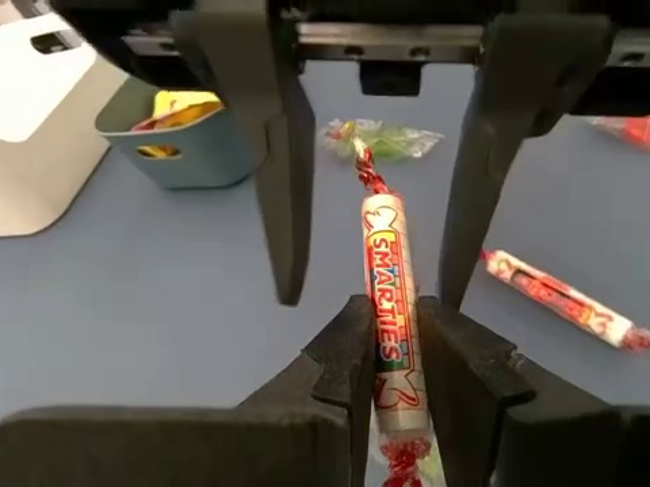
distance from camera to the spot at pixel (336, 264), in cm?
~23.6 cm
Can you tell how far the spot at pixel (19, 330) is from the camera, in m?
~0.281 m
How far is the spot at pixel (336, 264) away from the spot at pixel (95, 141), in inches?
~10.2 in
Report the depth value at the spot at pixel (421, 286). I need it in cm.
~21.1 cm
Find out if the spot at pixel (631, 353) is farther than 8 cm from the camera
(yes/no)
yes
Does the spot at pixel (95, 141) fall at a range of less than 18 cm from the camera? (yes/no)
no
